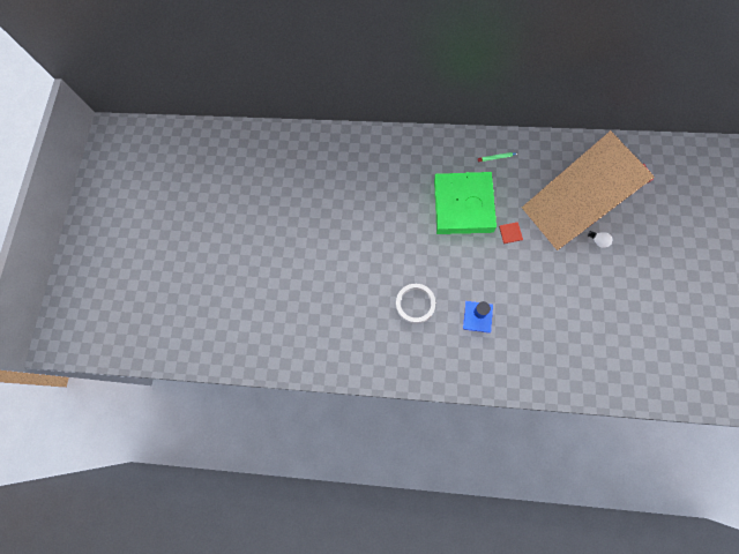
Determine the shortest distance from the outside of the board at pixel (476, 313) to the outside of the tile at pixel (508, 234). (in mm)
163
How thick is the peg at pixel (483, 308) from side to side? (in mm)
32
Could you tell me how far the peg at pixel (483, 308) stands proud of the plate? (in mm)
45
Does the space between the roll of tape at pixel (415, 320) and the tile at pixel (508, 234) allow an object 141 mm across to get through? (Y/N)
Y
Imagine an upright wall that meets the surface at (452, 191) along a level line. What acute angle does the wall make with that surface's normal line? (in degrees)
1
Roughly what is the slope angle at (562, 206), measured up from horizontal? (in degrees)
40
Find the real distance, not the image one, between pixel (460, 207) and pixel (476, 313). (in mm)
274
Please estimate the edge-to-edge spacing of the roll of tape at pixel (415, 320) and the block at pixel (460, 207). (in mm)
146
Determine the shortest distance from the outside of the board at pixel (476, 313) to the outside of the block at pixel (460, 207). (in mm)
179
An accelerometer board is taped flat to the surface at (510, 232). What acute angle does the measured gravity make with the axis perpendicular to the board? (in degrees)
0
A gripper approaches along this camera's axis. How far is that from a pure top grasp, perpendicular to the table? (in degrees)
16
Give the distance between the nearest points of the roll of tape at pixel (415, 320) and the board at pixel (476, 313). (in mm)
73
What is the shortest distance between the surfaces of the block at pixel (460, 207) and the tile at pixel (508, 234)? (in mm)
14
